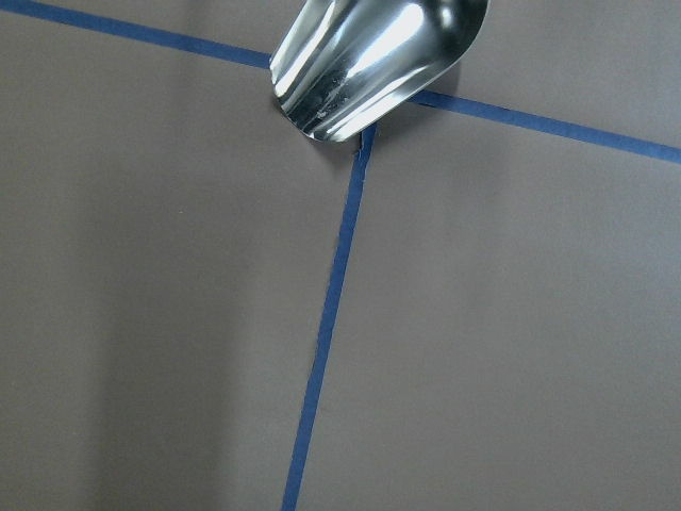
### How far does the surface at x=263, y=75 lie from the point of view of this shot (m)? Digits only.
0.331

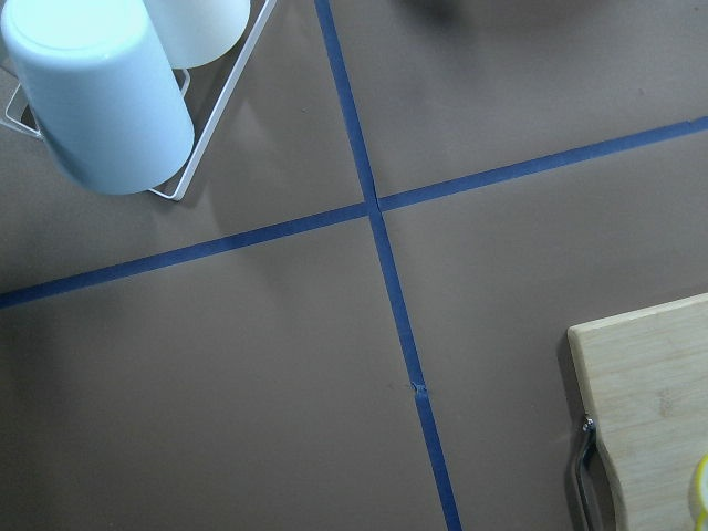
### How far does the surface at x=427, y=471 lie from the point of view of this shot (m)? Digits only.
0.401

